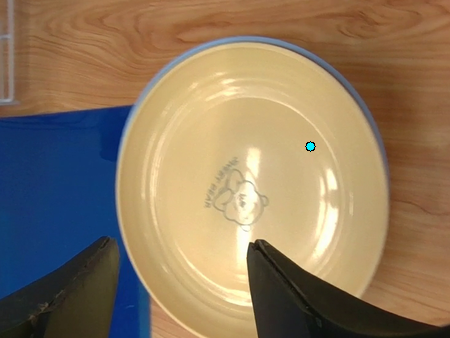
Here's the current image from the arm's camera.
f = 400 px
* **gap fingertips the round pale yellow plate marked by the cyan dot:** 5.9 inches
